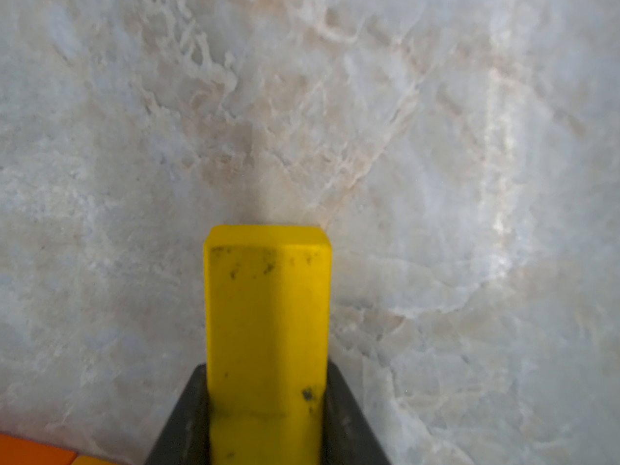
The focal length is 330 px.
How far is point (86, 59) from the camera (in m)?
0.094
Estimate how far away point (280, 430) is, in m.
0.081
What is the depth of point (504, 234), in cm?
7.8
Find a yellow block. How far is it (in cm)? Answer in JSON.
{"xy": [265, 263], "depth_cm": 7.5}
